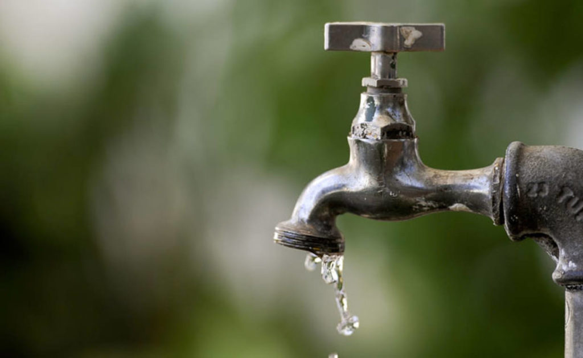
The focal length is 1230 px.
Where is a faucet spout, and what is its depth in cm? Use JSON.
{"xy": [386, 193], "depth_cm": 50.9}
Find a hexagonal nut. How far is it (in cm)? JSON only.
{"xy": [382, 131], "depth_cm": 50.2}
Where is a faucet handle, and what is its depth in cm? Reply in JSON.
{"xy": [384, 45], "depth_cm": 49.3}
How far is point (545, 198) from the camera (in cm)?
48.1
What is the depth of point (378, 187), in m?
0.509
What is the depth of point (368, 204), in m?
0.511
